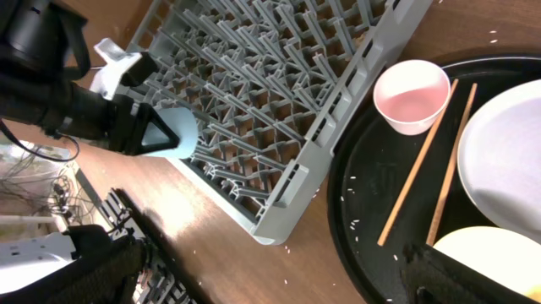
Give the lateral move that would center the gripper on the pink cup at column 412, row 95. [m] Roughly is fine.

Best guess: 0.17 m to the right.

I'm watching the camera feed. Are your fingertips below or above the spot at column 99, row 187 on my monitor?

In the image, the fingertips are below the spot at column 99, row 187.

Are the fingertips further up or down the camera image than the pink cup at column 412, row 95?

In the camera image, the fingertips appear further down.

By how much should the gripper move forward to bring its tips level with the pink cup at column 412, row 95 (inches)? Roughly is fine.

10 in more.

